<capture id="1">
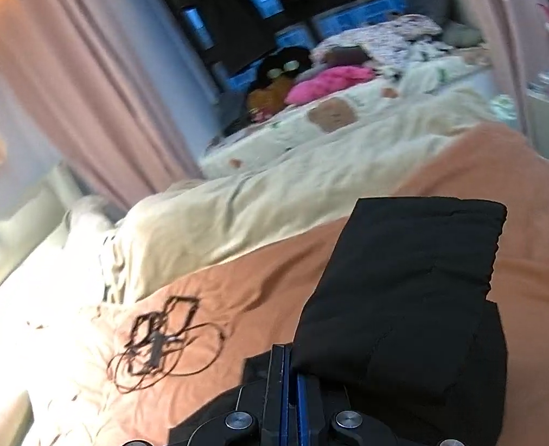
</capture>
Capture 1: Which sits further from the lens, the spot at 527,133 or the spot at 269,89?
spot at 269,89
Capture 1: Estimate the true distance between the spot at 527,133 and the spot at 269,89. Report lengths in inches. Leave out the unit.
51.2
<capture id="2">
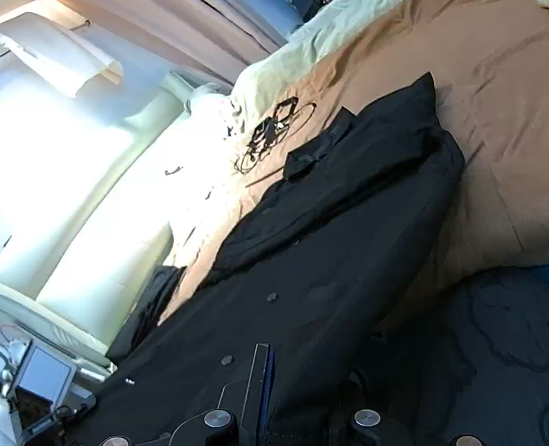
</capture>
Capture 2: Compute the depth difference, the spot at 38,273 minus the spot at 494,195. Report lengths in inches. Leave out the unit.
35.0
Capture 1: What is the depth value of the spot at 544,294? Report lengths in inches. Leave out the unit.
15.4
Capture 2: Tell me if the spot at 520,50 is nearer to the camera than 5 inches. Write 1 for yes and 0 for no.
0
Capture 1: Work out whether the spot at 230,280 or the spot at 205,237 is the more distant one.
spot at 205,237
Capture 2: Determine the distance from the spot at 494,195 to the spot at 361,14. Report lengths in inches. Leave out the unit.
43.5
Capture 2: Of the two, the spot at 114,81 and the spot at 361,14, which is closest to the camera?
spot at 361,14
